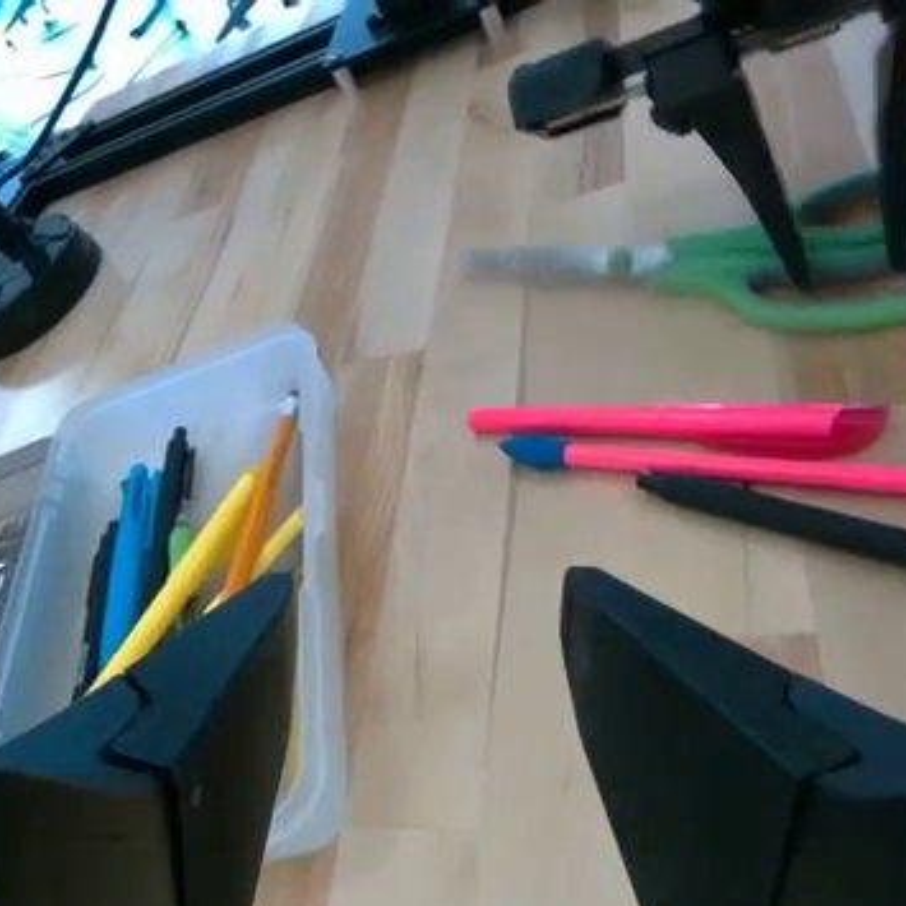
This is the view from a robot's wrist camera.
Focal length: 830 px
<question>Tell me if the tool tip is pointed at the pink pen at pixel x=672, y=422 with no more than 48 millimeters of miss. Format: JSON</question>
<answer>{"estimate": false}</answer>
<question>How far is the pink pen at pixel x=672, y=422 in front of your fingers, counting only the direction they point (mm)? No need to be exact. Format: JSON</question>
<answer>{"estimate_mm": 164}</answer>
